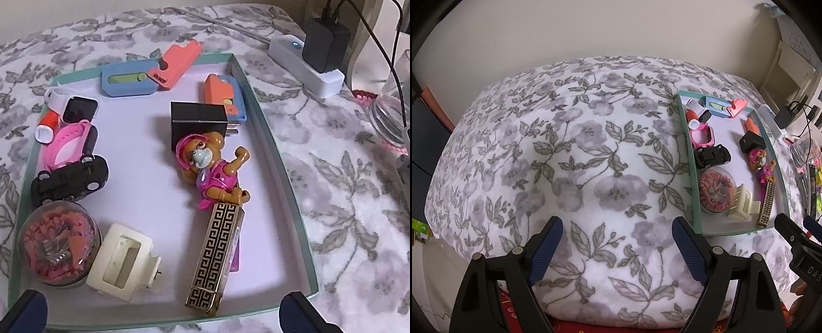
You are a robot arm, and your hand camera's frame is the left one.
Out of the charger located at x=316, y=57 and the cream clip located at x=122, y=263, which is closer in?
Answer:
The cream clip
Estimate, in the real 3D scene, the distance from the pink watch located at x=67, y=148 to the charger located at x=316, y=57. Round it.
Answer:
Approximately 13in
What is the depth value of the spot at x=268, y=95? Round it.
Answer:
Approximately 13in
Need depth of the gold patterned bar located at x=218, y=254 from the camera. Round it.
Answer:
Approximately 7in
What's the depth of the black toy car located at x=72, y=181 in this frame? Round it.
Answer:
Approximately 9in
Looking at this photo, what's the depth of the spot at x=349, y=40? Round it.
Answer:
Approximately 12in
